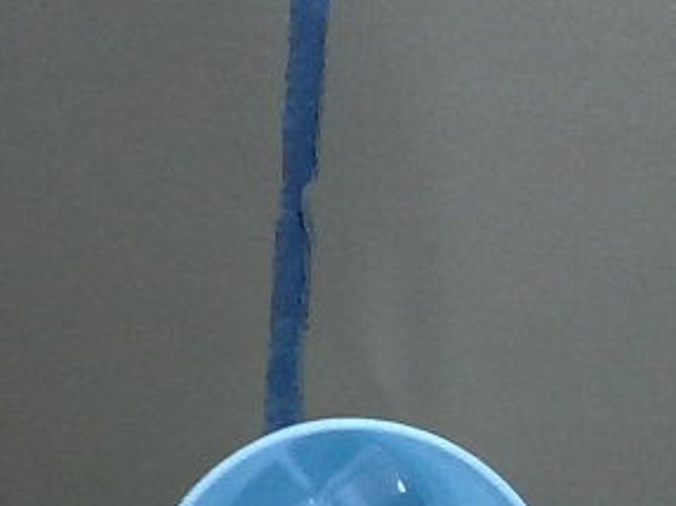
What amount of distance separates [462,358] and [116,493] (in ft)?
0.31

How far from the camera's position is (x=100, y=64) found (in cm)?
27.6

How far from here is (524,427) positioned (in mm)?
278

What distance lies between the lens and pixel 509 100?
11.01 inches

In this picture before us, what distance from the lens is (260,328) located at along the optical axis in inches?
10.86

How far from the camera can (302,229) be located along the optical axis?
27.7cm

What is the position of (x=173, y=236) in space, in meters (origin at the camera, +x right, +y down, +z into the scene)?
(-0.042, -0.004, 0.276)

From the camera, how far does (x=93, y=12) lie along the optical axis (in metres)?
0.28

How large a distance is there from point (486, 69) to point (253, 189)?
6.7 centimetres

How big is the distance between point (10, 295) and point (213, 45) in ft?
0.27

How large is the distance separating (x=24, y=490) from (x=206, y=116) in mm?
106

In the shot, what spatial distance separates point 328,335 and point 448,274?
0.112 feet

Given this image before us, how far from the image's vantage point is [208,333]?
275 mm

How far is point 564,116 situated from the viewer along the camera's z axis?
28.0 centimetres

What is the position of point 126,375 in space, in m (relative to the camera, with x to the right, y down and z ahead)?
(-0.054, 0.031, 0.274)

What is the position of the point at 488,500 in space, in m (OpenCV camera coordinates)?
(0.028, 0.047, 0.209)

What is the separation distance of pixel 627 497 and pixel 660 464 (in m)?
0.01

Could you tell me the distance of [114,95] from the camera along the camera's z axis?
0.905 feet
